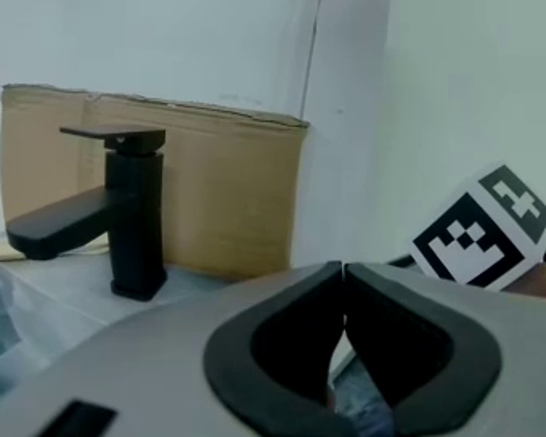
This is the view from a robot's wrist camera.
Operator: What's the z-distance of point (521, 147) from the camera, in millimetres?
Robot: 436 mm.
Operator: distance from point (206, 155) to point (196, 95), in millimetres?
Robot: 91 mm.
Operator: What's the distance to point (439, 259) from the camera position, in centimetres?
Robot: 13.4 cm.
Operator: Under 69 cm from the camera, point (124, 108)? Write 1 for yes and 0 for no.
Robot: 1
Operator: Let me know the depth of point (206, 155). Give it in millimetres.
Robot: 303 mm.
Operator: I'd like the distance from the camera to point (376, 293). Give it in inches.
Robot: 3.4 in.
